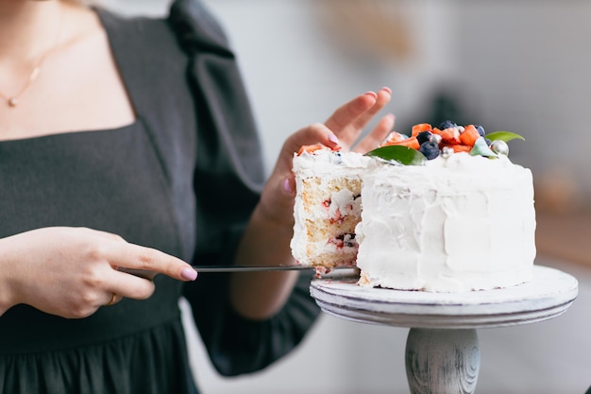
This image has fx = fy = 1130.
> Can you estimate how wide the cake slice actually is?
Around 5.1 cm across.
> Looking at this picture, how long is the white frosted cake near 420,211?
16.9 cm or so.
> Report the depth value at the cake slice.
It's 86.5 cm away.
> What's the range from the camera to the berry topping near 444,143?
81.5 cm or so.
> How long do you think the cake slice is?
Roughly 9.0 cm at its longest.
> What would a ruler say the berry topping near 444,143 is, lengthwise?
Estimated 11.2 cm.
